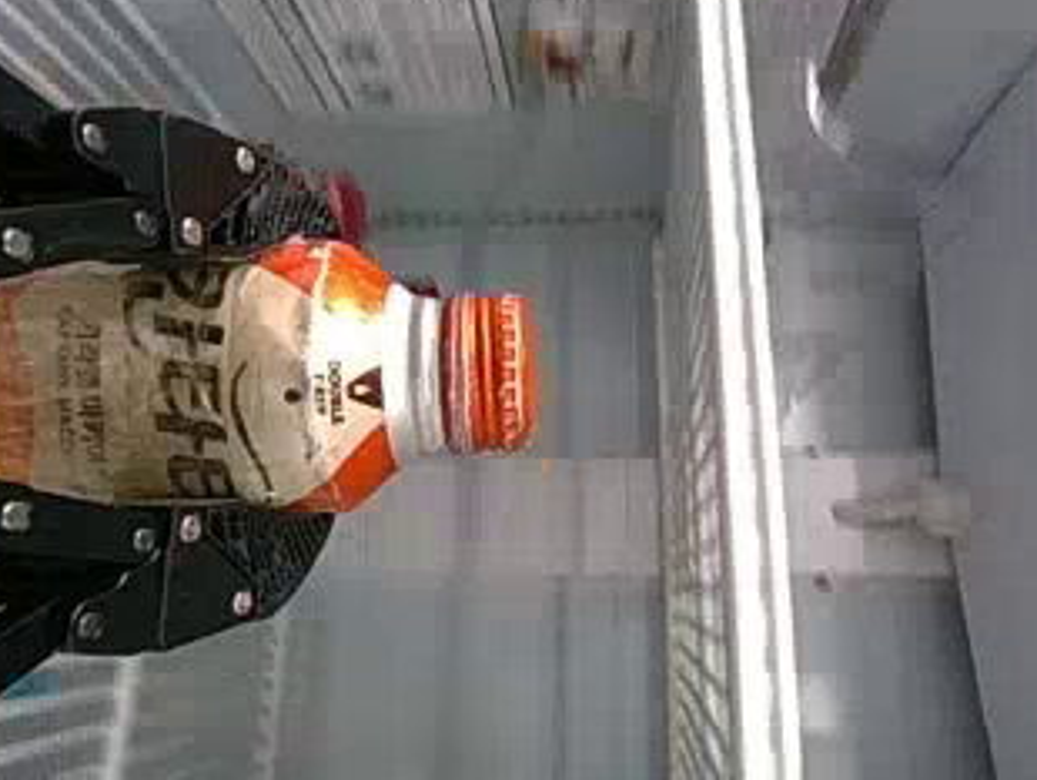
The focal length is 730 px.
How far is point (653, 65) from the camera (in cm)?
40.6
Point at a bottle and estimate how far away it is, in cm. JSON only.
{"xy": [255, 379], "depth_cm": 14.9}
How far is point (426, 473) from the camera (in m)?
0.542
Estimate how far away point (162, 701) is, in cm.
38.7
